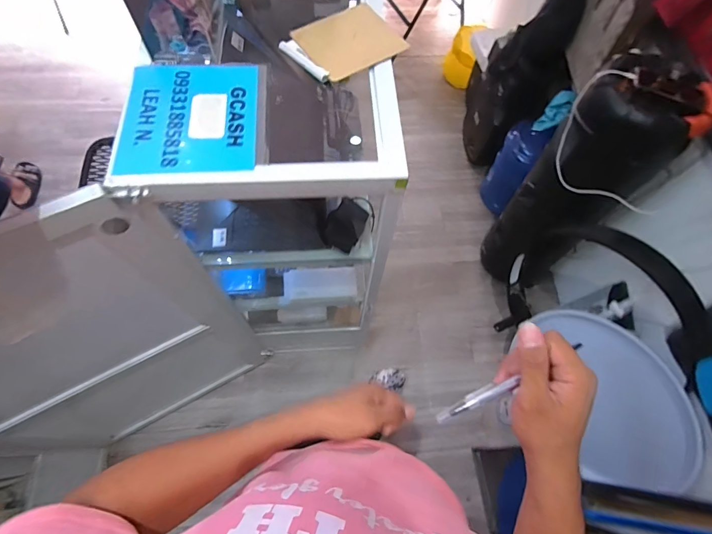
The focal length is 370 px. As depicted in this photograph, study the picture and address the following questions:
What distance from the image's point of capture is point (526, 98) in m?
1.44

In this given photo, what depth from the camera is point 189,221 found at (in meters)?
0.74

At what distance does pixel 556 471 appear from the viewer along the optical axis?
30.9 cm

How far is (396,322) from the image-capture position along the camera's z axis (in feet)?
4.94

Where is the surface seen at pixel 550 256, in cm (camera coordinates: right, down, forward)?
(73.2, -3.8, 137.1)

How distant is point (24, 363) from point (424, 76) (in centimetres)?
214.4

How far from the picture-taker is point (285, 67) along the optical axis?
2.713ft

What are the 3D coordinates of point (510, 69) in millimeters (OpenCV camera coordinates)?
(579, -738, 1402)

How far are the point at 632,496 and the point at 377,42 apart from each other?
1.46m

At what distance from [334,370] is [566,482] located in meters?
1.18

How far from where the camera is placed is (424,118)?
6.334 feet

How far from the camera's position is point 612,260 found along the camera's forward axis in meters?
1.25

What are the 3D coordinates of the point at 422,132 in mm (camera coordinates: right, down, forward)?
(338, -674, 1871)

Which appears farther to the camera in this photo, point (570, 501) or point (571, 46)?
point (571, 46)

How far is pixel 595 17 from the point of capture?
1123 millimetres

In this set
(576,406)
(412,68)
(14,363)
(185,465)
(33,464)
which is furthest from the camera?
(412,68)

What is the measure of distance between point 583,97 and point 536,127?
0.46m

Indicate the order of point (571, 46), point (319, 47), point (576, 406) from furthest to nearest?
point (571, 46) → point (319, 47) → point (576, 406)

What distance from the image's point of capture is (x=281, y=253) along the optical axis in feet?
2.46

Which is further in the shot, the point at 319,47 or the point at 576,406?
the point at 319,47

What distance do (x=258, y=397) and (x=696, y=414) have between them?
1.30m

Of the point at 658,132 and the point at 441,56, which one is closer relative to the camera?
the point at 658,132

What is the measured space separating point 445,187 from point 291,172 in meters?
1.33
